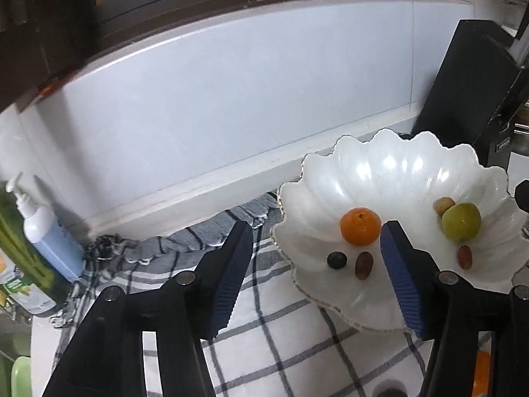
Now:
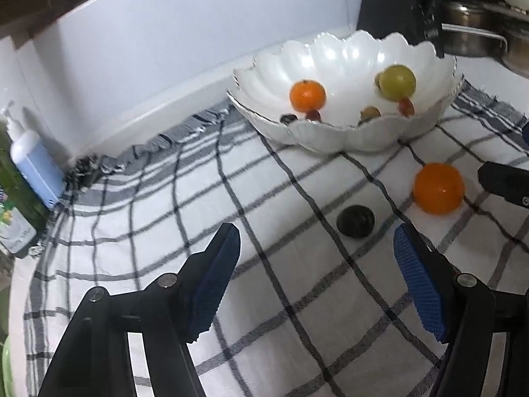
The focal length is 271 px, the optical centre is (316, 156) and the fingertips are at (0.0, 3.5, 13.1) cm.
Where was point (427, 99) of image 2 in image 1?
[488, 248]
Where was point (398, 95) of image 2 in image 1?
[456, 233]
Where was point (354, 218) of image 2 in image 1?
out of view
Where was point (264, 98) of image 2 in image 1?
[310, 213]
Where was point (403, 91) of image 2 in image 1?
[464, 232]
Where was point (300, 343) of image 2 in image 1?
out of view
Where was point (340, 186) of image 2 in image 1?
[382, 355]
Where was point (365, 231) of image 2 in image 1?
out of view
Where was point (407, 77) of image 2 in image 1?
[472, 219]
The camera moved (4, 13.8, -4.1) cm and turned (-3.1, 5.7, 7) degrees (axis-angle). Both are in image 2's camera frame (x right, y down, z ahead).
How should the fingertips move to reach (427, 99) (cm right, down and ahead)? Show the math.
Same point in image 1: (488, 248)
Lens distortion: too large to triangulate
Depth ≈ 31.5 cm
Right of the camera ≈ 14.0 cm
Down from the camera ≈ -7.1 cm
From the fingertips = (right, down, depth) - fingertips = (14.0, -7.1, 31.5) - (0.0, 3.5, 13.1) = (14.0, -10.6, 18.4) cm
Is that point where the fingertips would close? no
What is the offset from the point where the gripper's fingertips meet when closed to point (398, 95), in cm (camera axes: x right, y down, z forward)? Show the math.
Same point in image 1: (456, 233)
Lens distortion: too large to triangulate
Depth ≈ 32.9 cm
Right of the camera ≈ 10.4 cm
Down from the camera ≈ -7.8 cm
From the fingertips = (right, down, depth) - fingertips = (10.4, -7.8, 32.9) - (0.0, 3.5, 13.1) = (10.4, -11.3, 19.8) cm
Is that point where the fingertips would close? no
